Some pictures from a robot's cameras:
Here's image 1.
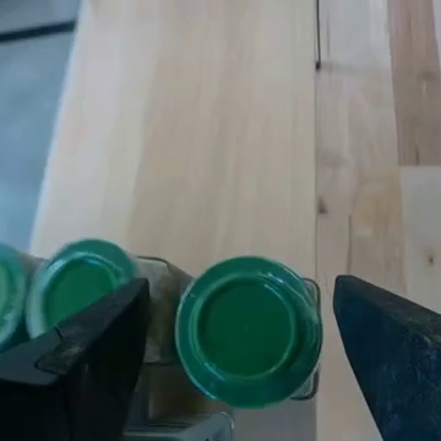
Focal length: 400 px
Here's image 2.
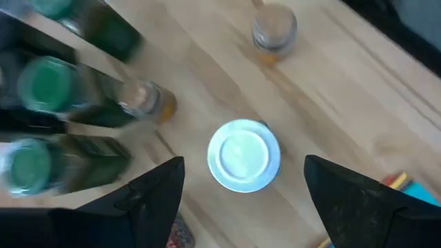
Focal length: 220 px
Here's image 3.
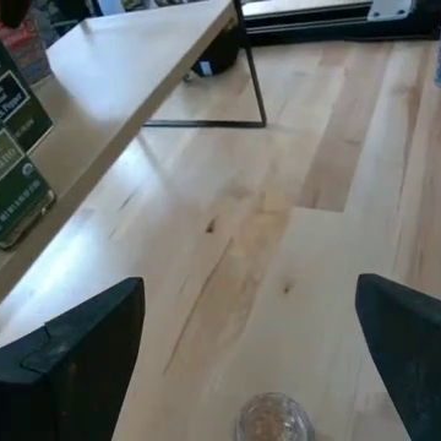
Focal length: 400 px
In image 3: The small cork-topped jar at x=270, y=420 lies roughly twelve centimetres from the fingertips.
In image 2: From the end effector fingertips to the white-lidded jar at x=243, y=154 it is five centimetres.
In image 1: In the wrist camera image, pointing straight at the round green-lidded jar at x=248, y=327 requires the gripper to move down.
